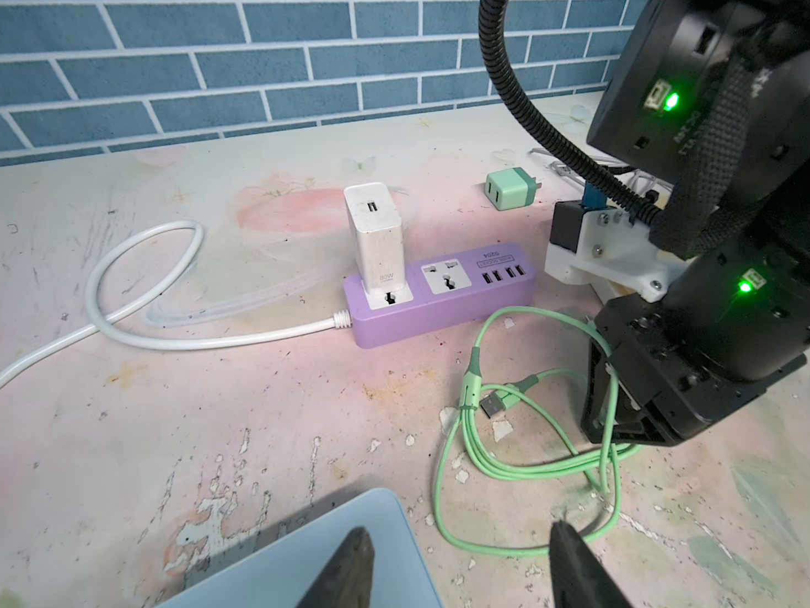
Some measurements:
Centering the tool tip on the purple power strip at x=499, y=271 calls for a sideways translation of 32 mm right.
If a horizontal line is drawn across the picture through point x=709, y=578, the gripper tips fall above it.
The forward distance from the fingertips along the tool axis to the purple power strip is 230 mm.
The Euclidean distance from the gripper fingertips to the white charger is 203 mm.
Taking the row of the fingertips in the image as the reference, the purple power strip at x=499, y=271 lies above it.
